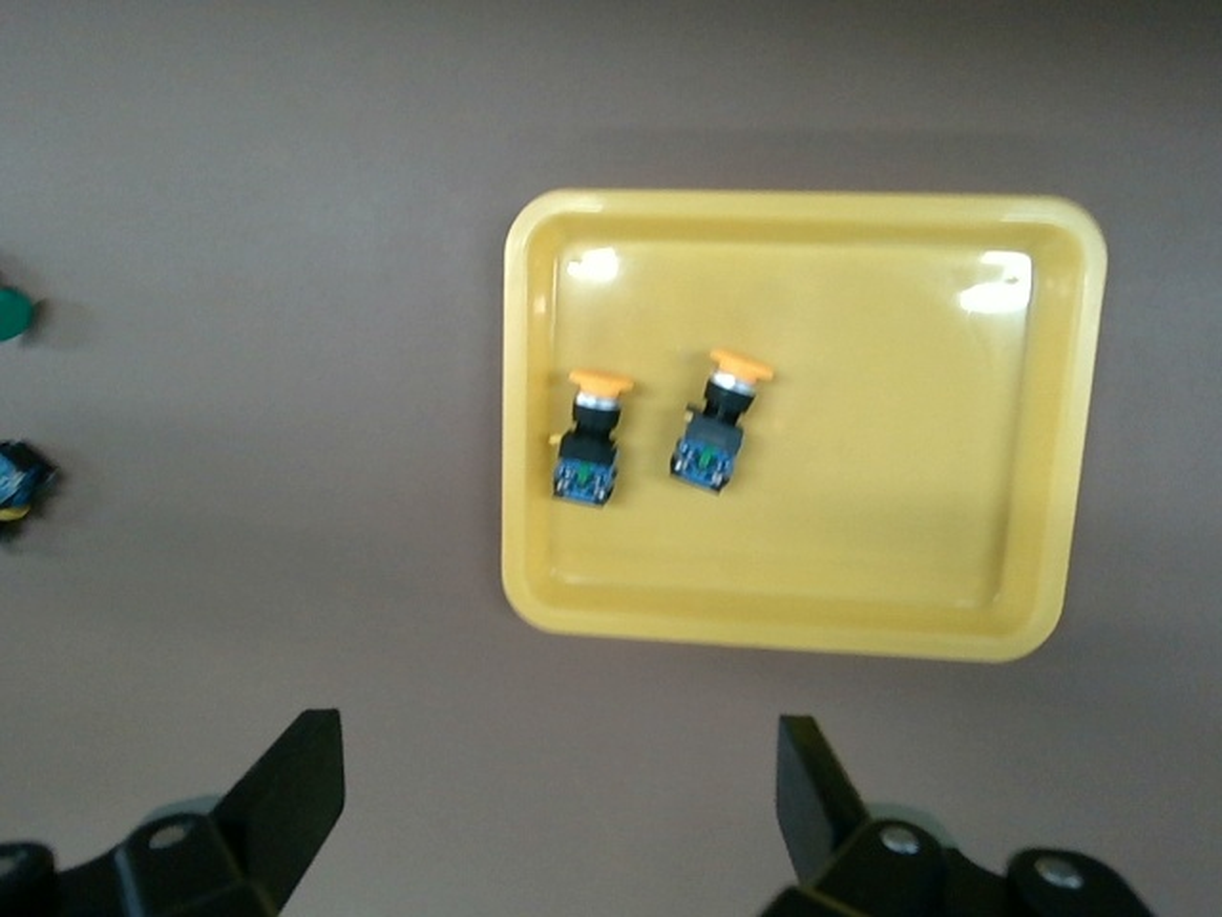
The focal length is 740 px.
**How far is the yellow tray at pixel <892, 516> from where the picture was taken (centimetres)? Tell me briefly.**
That's 45.6 cm.

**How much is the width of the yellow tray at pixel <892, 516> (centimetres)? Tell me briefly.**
Something like 33.5 cm.

